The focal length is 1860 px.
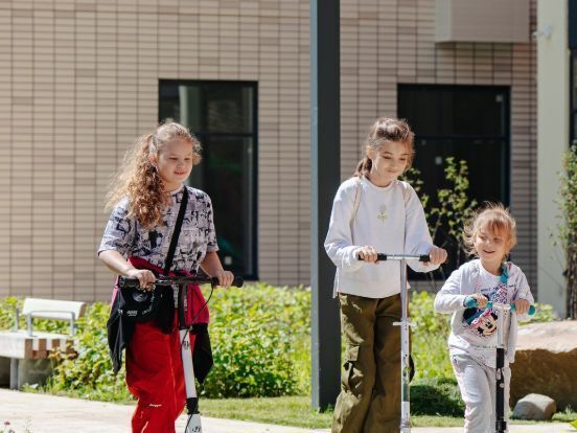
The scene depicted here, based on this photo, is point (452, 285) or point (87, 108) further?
point (87, 108)

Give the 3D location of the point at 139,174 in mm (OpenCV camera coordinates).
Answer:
(-626, -178, 7826)

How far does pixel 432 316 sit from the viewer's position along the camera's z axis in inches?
656

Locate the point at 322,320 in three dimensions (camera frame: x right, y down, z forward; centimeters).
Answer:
(21, 65, 1156)

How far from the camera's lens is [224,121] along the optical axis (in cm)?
2145

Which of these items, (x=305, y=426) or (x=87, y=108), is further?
(x=87, y=108)

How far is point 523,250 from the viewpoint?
2173 cm

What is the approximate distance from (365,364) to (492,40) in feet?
44.2

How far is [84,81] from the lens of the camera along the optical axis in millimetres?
20889

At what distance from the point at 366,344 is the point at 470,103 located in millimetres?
13823

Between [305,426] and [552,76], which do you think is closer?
[305,426]

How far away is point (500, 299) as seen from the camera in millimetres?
8179

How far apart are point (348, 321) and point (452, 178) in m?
11.0

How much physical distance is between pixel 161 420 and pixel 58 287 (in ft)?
43.5

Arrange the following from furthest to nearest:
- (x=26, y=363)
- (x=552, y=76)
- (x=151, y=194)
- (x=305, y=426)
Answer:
(x=552, y=76), (x=26, y=363), (x=305, y=426), (x=151, y=194)

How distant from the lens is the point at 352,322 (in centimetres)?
832

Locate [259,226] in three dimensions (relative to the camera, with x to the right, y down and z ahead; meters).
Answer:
(-0.33, 0.11, 21.46)

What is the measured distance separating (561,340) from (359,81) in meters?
9.43

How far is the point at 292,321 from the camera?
58.9 feet

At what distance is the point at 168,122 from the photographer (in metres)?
8.25

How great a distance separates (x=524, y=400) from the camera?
11960 millimetres

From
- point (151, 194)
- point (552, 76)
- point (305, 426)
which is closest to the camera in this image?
point (151, 194)

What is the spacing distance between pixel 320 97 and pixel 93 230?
9678 millimetres
